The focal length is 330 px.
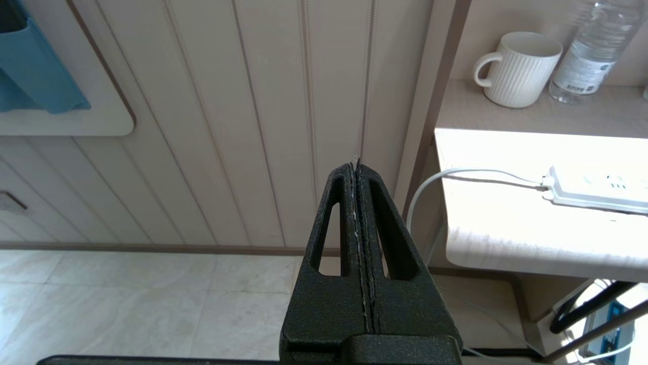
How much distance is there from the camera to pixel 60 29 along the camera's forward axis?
1.953ft

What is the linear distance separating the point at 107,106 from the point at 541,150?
83.5 cm

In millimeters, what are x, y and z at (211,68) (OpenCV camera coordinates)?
(-226, -235, 657)

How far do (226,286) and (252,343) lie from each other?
21.2 centimetres

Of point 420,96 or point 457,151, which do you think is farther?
point 420,96

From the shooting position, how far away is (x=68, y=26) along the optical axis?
590 mm

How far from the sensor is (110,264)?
45.76 inches

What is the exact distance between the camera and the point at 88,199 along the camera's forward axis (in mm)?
981

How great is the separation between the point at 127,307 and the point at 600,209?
1.236m

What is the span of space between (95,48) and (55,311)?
92.4cm

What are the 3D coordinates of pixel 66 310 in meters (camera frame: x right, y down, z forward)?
(-0.848, 0.406, 1.076)

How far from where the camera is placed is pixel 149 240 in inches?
44.71

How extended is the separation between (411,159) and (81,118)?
730mm

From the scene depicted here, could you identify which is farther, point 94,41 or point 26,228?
point 26,228

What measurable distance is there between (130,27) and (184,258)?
0.791 metres

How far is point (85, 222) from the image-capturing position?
42.09 inches

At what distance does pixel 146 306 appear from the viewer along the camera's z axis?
106.3 centimetres

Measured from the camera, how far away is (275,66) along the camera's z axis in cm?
64.9

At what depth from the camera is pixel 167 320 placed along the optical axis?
3.388ft

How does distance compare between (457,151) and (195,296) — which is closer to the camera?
(457,151)

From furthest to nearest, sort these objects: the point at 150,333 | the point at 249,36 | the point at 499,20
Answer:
the point at 150,333 > the point at 249,36 > the point at 499,20

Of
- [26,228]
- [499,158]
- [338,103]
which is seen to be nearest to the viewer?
[499,158]

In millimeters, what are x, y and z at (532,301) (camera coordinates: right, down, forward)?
(651, 363, 1038)
